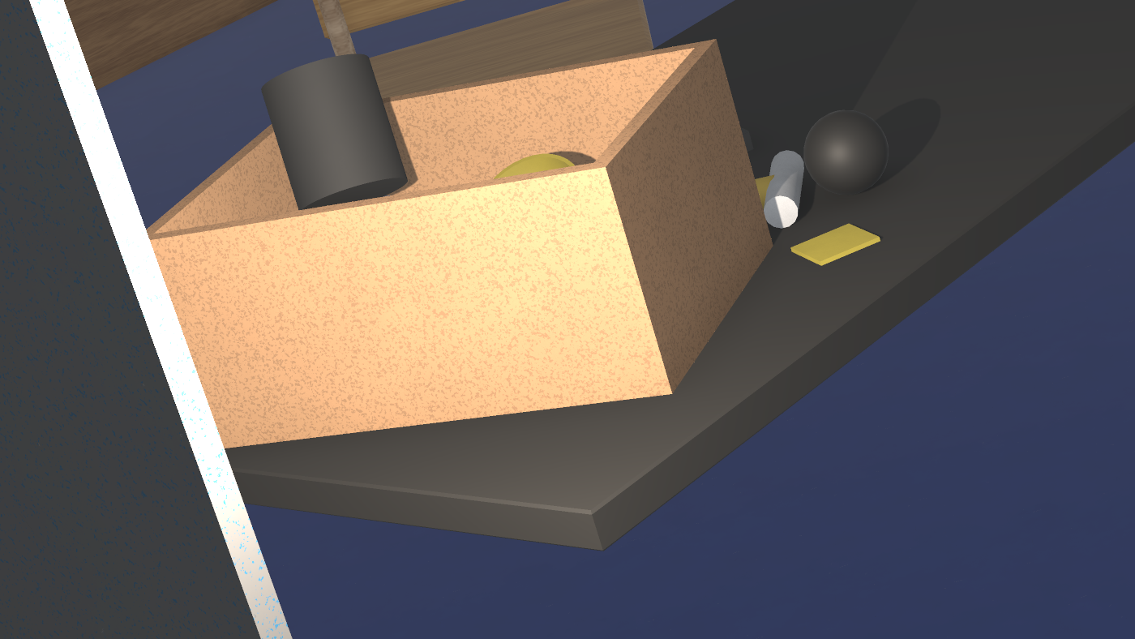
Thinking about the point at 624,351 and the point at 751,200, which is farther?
the point at 751,200

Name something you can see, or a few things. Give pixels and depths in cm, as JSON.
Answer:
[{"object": "tile", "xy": [835, 244], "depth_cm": 207.0}]

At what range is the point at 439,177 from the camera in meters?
2.176

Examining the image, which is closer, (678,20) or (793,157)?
(793,157)

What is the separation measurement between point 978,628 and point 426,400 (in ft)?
3.260

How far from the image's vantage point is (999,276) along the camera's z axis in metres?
3.641

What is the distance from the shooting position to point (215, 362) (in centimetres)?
201.5

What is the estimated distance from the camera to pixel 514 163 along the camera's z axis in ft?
6.772

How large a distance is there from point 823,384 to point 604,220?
1.649m

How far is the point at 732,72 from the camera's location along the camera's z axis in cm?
259.3

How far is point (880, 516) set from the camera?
3.079m

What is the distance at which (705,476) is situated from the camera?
331.4cm

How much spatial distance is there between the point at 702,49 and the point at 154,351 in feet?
2.224

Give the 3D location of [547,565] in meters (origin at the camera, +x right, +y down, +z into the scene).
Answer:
(-0.023, 0.287, 3.206)

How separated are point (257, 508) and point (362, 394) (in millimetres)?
1675

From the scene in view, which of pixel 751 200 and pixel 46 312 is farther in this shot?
pixel 751 200

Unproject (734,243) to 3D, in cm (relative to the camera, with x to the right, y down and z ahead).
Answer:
(12.4, -5.6, 204.1)

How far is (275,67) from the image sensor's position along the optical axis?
5.943 metres
